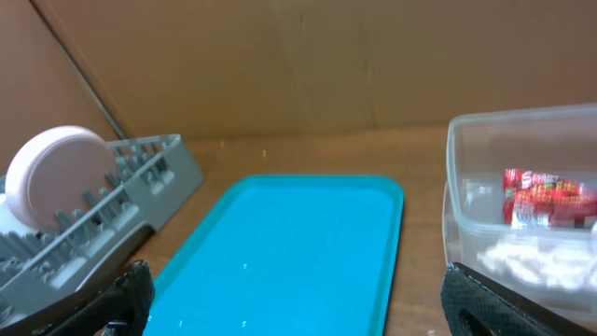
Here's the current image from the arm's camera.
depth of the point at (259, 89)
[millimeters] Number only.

671

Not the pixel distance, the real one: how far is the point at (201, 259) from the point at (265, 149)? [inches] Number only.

12.3

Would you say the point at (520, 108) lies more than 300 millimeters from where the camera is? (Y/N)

Y.

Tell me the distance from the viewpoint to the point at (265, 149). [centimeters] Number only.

68.7

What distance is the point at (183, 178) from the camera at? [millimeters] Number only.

592

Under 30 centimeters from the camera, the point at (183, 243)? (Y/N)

N.

